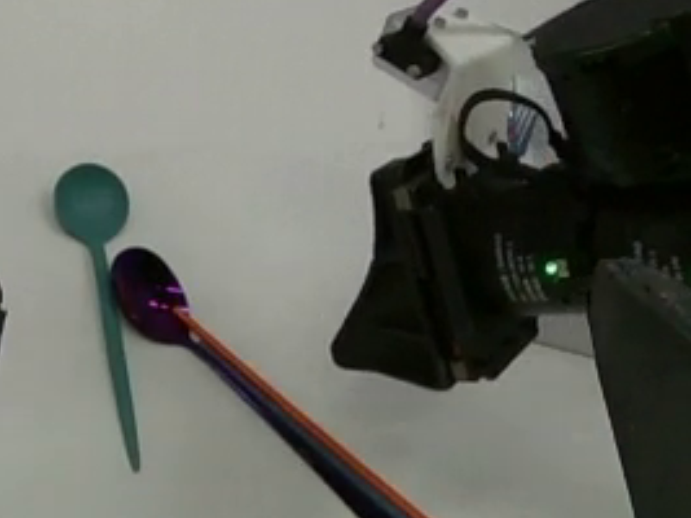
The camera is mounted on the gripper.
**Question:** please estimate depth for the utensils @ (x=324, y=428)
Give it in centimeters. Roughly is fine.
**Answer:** 52 centimeters

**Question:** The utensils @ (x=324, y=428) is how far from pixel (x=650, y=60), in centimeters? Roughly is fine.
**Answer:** 27 centimeters

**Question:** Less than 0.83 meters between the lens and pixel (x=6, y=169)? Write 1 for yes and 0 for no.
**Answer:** 1

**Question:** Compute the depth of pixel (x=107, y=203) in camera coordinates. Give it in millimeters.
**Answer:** 545 millimeters

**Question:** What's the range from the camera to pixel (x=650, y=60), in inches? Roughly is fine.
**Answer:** 13 inches

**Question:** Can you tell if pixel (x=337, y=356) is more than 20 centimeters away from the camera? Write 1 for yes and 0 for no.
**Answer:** 1

